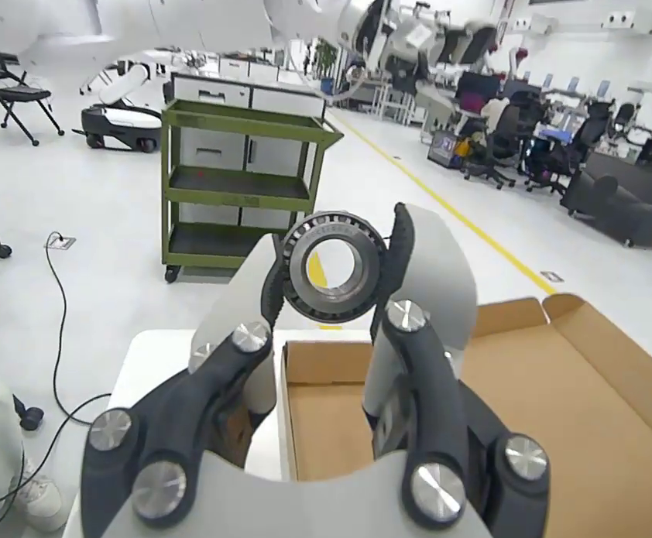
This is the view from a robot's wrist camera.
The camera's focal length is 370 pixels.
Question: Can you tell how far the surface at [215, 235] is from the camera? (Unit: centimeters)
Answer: 180.4 cm

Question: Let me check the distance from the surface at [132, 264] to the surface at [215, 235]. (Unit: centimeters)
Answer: 41.5 cm

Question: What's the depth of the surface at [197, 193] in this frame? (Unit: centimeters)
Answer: 149.3 cm

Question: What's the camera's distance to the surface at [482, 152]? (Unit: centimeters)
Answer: 390.1 cm

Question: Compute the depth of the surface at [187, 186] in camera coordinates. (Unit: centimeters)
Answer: 151.7 cm

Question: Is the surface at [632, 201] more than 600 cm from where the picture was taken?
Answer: Nope

